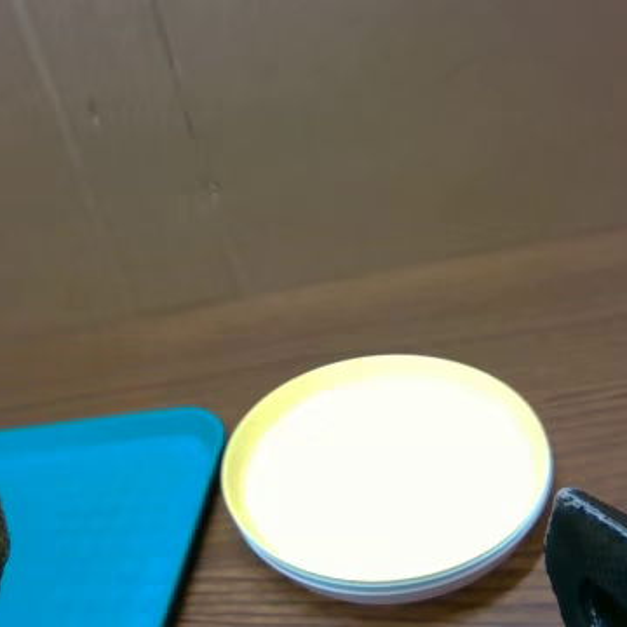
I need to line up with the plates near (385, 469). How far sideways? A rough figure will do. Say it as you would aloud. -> seven centimetres to the right
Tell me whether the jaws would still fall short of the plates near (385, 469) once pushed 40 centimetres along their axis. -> no
